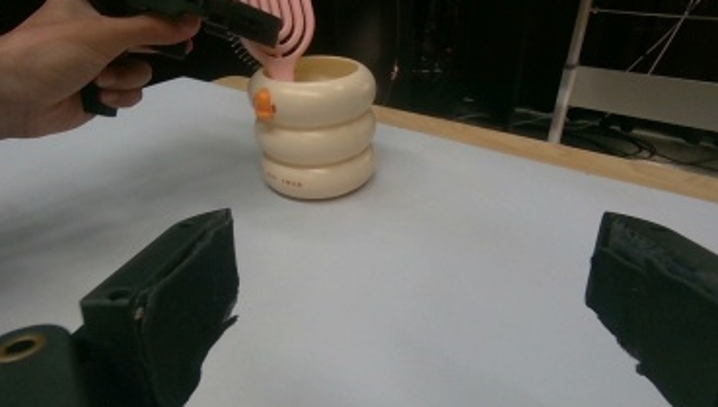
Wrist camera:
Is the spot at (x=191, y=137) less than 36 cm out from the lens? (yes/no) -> No.
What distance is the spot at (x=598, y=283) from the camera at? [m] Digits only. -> 0.087
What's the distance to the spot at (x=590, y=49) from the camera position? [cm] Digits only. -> 161.6
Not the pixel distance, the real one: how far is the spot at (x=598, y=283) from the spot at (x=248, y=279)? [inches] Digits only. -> 9.2
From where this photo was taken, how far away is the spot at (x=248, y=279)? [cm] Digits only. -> 28.1
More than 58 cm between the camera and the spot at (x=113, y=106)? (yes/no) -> No.
